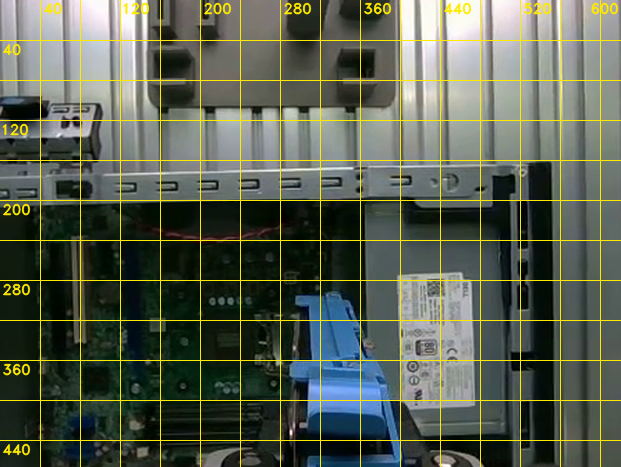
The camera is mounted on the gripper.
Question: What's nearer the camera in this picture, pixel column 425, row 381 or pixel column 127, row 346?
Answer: Pixel column 425, row 381

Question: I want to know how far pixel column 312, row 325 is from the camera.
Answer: 20.2cm

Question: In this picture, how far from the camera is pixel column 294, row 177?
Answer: 29.4cm

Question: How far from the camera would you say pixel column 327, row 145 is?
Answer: 46.3cm

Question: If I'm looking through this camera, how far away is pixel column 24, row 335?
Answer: 42.1cm

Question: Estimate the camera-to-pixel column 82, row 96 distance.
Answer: 45.5cm

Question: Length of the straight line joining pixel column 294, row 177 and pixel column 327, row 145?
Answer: 17.6cm

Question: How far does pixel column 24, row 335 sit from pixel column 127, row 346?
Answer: 7.8cm

